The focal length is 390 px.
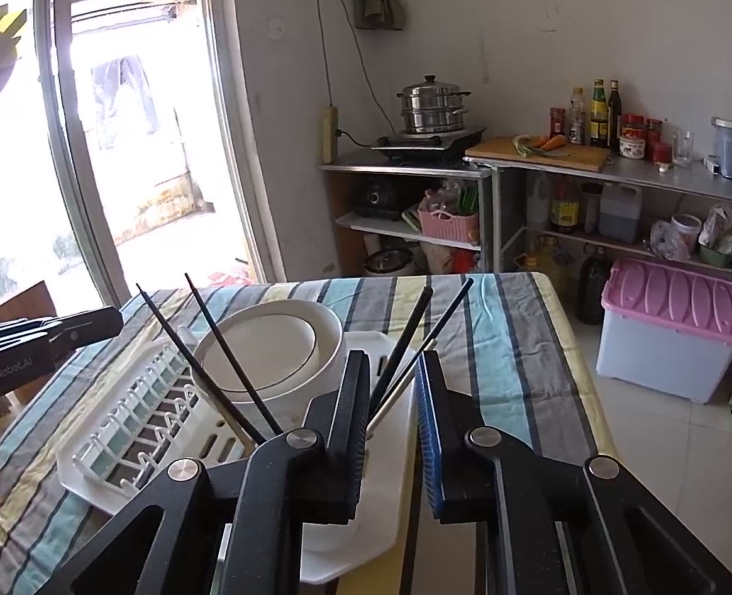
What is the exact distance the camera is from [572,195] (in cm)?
126.9

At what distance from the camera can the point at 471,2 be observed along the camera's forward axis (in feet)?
3.999

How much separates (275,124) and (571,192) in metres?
1.151

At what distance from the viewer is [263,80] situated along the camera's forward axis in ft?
4.038

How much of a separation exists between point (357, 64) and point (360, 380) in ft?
5.700

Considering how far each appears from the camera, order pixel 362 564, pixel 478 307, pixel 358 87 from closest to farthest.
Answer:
1. pixel 362 564
2. pixel 478 307
3. pixel 358 87

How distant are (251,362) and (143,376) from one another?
0.663 ft

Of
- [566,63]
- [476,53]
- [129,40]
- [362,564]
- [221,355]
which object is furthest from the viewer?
[129,40]

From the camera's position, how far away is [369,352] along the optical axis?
0.438 meters

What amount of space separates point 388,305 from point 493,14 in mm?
1412

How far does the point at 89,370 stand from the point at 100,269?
0.796m

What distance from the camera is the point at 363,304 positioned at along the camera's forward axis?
541 millimetres

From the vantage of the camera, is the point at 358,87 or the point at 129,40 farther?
the point at 129,40

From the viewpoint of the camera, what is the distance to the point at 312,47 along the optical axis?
1.314 m

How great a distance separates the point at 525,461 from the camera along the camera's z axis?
0.228 feet

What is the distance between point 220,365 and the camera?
35.7 cm

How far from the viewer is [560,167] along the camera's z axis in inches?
37.73

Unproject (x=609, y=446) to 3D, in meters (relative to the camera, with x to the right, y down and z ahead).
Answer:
(0.212, 0.138, 0.277)

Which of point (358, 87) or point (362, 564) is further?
point (358, 87)

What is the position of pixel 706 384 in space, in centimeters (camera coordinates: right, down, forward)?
(109.1, 31.6, 86.9)

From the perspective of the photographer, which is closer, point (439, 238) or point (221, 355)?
point (221, 355)

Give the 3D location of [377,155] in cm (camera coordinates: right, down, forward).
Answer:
(4.0, -56.7, 148.1)

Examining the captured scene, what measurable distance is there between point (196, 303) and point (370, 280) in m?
0.301
